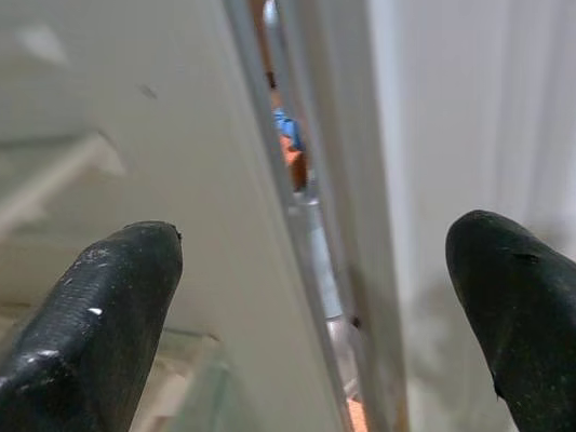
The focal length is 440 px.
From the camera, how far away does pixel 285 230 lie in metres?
0.238

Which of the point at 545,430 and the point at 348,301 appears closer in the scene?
the point at 545,430

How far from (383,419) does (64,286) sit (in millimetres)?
335

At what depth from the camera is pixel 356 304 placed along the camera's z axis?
0.263 m

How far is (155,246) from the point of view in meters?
0.088

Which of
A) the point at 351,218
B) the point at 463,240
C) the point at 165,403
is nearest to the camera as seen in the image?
the point at 463,240

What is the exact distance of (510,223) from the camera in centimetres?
8.9

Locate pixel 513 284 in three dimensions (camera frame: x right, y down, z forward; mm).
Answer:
(38, 12, 75)

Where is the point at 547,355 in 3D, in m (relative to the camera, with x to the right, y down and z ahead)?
(0.039, 0.021, 0.067)

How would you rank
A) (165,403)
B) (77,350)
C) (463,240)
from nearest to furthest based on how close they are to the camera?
(77,350) < (463,240) < (165,403)

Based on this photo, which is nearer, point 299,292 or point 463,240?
point 463,240

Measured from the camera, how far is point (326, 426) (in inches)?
14.32

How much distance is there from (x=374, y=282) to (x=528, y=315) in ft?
0.570

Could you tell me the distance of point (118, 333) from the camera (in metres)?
0.068

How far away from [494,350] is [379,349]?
21.4 cm

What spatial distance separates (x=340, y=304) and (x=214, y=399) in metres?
0.154

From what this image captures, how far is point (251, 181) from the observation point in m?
0.222

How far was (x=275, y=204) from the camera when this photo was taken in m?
0.228

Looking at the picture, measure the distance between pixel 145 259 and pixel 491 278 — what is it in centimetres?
6.5

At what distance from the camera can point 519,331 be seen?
0.073m

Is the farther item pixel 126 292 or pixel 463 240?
pixel 463 240

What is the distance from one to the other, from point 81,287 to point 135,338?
14 millimetres

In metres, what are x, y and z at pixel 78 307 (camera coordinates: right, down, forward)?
(-0.030, 0.013, 0.063)
